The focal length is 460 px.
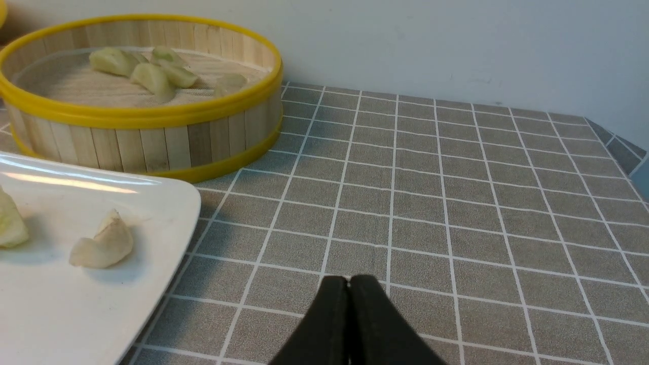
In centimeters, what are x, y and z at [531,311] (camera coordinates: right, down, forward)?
(13.5, 8.3, 31.6)

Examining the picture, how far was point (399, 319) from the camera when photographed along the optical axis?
9.1 centimetres

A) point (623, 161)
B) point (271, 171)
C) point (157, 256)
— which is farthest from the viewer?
point (623, 161)

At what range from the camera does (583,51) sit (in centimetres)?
54.7

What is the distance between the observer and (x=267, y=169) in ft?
1.41

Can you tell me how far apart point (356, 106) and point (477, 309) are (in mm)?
317

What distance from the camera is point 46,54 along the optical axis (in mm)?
489

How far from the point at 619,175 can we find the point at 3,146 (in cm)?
60.1

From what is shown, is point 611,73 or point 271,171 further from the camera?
point 611,73

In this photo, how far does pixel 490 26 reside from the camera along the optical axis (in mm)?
543

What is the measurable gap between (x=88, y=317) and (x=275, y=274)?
11.7cm

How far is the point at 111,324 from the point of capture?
27.4cm

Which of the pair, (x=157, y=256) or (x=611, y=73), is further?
(x=611, y=73)

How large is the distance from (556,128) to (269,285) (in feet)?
1.39

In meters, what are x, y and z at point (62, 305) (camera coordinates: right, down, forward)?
(-0.166, 0.070, 0.282)

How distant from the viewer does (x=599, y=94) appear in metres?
0.57

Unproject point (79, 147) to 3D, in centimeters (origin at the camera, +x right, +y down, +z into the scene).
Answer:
(-20.2, -3.5, 36.6)

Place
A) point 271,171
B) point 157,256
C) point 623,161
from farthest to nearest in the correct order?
point 623,161
point 271,171
point 157,256

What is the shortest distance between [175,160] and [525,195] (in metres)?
0.32

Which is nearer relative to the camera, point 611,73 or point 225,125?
point 225,125

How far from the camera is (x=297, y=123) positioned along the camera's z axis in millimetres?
513

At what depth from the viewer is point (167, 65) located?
487 millimetres

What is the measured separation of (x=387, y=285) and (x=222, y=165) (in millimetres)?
186
